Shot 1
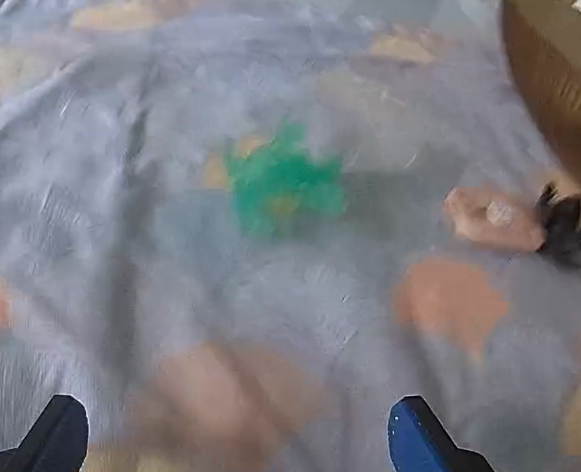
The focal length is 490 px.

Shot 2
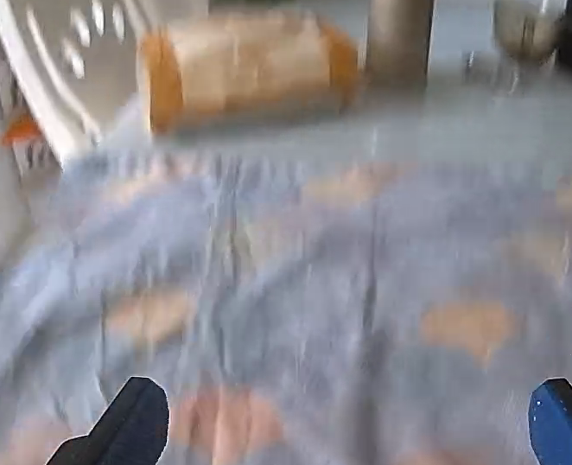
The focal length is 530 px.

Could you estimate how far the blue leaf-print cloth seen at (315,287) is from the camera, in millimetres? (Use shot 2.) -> ~297mm
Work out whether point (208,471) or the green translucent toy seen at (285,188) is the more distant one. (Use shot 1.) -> the green translucent toy seen at (285,188)
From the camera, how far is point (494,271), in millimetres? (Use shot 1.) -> ~208mm
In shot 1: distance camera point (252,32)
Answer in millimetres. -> ~279mm
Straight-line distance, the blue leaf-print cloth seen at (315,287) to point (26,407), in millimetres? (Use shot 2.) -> ~170mm
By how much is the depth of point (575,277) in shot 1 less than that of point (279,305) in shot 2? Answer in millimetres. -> 61mm
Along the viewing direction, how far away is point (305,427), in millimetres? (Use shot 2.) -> ~224mm
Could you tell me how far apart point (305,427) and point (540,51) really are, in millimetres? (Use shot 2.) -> ~606mm
